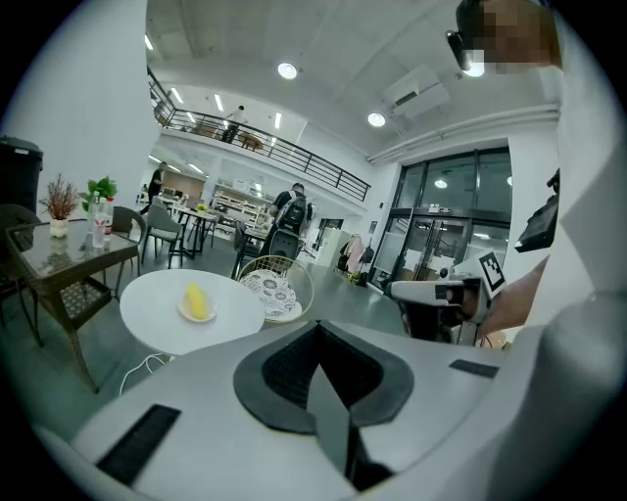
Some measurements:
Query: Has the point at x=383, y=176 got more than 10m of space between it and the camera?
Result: no
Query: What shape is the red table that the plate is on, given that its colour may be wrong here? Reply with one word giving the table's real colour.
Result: White
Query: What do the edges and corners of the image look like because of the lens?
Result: Dark, with curved fisheye distortion
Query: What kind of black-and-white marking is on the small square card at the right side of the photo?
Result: A blocky, code-like marker
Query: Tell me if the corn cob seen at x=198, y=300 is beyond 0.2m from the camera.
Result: yes
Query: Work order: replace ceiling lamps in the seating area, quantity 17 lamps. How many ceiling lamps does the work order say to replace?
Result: The work order says to replace 17 lamps.
